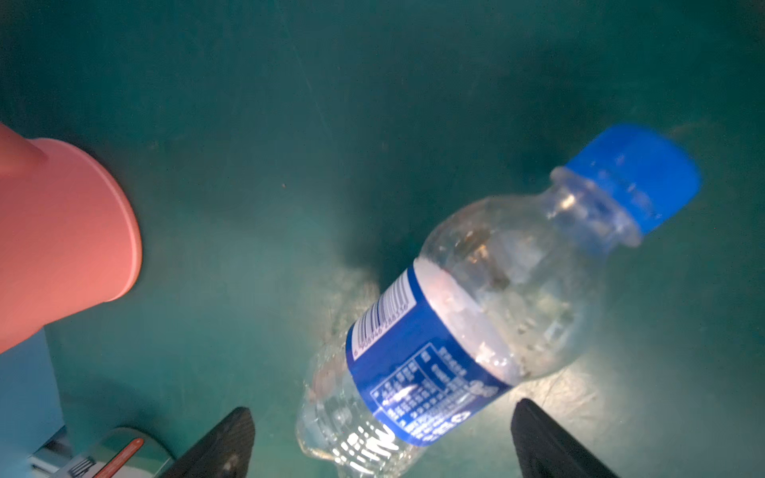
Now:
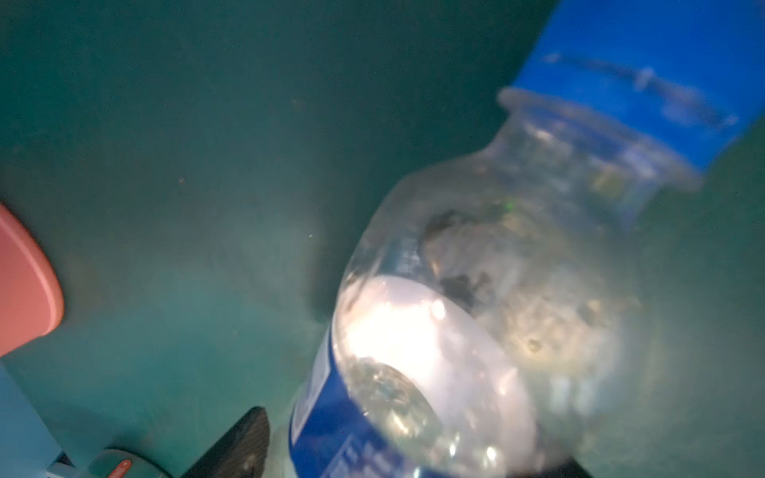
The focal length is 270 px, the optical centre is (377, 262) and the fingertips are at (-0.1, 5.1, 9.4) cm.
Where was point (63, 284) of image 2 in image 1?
[143, 257]
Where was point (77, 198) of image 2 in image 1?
[187, 188]
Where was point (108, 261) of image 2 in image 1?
[193, 241]
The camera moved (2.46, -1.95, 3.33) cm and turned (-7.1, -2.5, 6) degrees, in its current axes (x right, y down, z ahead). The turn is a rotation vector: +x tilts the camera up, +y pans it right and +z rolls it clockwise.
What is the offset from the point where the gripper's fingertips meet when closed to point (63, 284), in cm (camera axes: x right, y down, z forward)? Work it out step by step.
In image 1: (143, 257)
Lens distortion: small
With the camera's turn undone = (143, 257) rotated by (7.1, 2.5, -6) degrees = (161, 247)
Disparity in x = 161 - 63 = 98 px
Pixels from centre = 161 - 377 = -216 px
Depth = (focal length × move right - pixels from centre × move ahead) / disparity = (270 × 2.46 - (-216) × 3.33) / 98 = (664.2 - (-719.28)) / 98 = 1383.48 / 98 = 14.1 cm
Right of the camera ≈ -16.4 cm
Down from the camera ≈ 0.9 cm
From the fingertips = (right, down, depth) - fingertips = (-16.4, 0.9, 14.1) - (-0.1, 5.1, 9.4) = (-16.3, -4.2, 4.7) cm
Is that point where the fingertips would close? no
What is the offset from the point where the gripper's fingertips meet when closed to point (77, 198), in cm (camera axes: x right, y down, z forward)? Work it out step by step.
In image 1: (187, 188)
Lens distortion: small
With the camera's turn undone = (187, 188) rotated by (7.1, 2.5, -6) degrees = (189, 174)
Disparity in x = 189 - 77 = 112 px
Pixels from centre = 189 - 377 = -188 px
Depth = (focal length × move right - pixels from centre × move ahead) / disparity = (270 × 2.46 - (-188) × 3.33) / 112 = (664.2 - (-626.04)) / 112 = 1290.24 / 112 = 11.5 cm
Right of the camera = (x - centre x) × depth / focal length = (77 - 377) × 11.5 / 270 = -12.8 cm
Down from the camera = (y - centre y) × depth / focal length = (198 - 262) × 11.5 / 270 = -2.7 cm
From the fingertips = (right, down, depth) - fingertips = (-12.8, -2.7, 11.5) - (-0.1, 5.1, 9.4) = (-12.7, -7.8, 2.1) cm
Is that point where the fingertips would close? no
